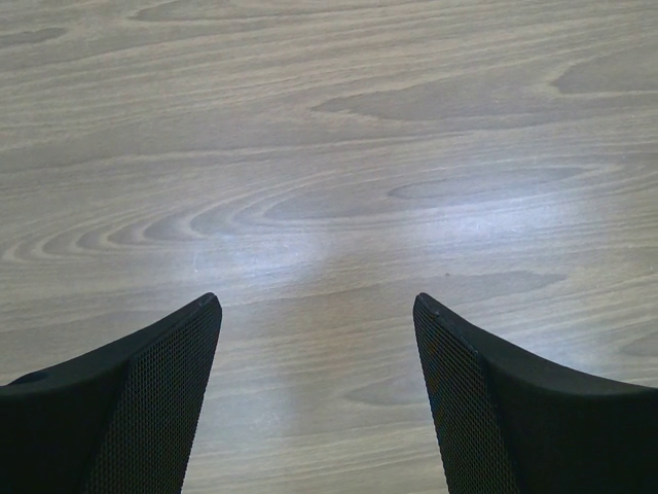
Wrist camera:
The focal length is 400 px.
### what is distance between the surface at x=291, y=343 and the surface at x=133, y=346
A rough figure will do.
About 0.22 m.

### Is the surface at x=120, y=160 out past 0.2 m from the camera?
Yes.

### How much extra depth does the surface at x=291, y=343 have over the surface at x=44, y=468? A rough figure will do.
About 0.24 m.

### How far from the camera would you say the surface at x=133, y=346 is? A rough figure will do.
About 0.09 m.

### How far into the scene is the surface at x=299, y=288, counting from the camera? A rough figure will do.
About 0.30 m.

### need distance the surface at x=589, y=84 to the surface at x=581, y=118
A rough figure will do.
About 0.03 m.

### What depth would a depth sensor at the camera report for the surface at x=589, y=84? A rough figure will do.
About 0.31 m.

